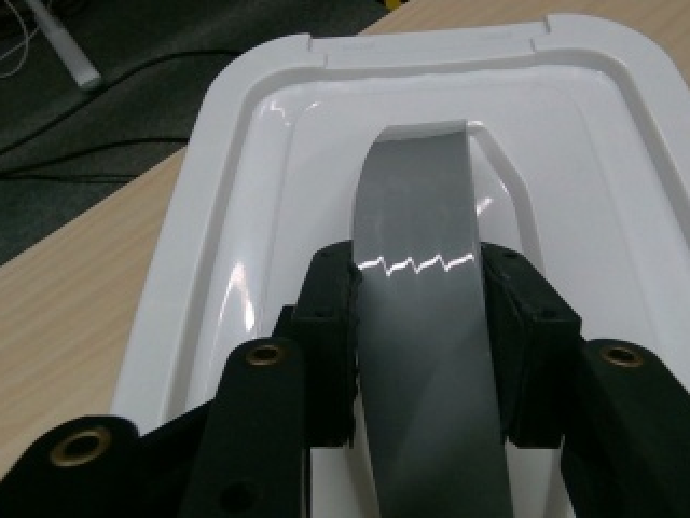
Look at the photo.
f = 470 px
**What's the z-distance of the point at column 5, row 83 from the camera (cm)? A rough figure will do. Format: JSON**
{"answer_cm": 157}

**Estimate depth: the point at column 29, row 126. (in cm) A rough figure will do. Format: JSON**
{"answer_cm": 143}

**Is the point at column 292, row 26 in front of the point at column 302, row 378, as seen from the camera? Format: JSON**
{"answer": false}

